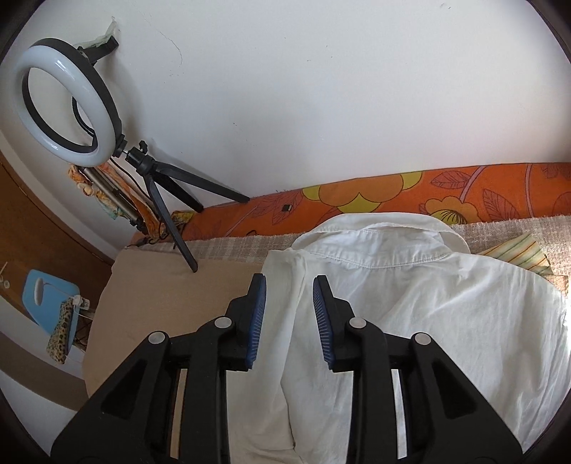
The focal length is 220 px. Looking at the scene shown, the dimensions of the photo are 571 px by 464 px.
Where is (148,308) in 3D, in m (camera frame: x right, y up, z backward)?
(-0.256, -0.156, -0.328)

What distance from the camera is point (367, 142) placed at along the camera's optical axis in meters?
0.218

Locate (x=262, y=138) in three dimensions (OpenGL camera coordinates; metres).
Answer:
(-0.028, 0.105, -0.252)

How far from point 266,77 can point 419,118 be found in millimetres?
158

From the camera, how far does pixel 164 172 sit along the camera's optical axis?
281mm

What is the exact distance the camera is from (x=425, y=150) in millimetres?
198

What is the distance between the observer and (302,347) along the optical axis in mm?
155

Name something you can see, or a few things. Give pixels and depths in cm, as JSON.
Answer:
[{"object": "white shirt", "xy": [428, 314], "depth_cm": 11.9}]

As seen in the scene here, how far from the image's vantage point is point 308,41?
14.1 cm

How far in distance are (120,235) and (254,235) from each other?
1.142 metres

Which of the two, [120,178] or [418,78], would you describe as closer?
[418,78]

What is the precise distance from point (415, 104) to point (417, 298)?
0.569ft

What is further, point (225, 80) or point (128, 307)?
point (128, 307)

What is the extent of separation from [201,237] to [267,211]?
14.1 cm

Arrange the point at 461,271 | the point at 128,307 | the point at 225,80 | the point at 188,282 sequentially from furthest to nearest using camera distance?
the point at 128,307 > the point at 188,282 > the point at 225,80 > the point at 461,271

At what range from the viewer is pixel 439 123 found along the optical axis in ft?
0.540

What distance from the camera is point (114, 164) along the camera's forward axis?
14.56 inches

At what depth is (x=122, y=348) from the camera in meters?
0.304
